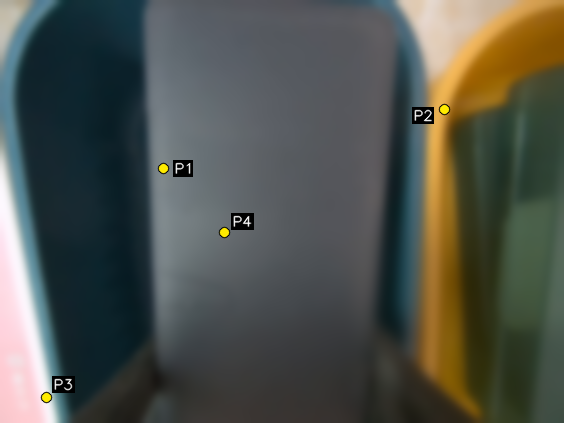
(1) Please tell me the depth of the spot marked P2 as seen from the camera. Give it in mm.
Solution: 98 mm
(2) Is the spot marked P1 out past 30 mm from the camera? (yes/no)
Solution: Yes
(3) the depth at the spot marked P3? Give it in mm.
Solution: 102 mm
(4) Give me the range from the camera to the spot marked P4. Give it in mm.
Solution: 70 mm
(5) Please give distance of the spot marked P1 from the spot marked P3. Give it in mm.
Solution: 124 mm
